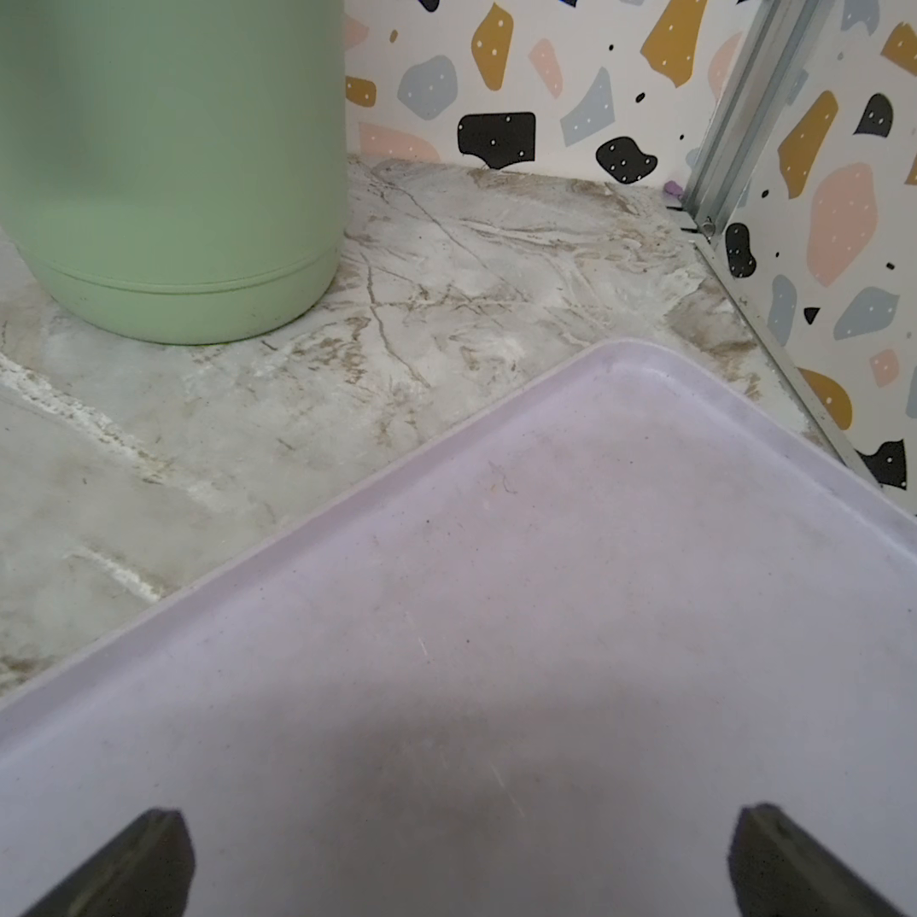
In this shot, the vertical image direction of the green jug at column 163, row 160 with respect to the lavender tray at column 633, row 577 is up.
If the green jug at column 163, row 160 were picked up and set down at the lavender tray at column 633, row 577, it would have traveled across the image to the right.
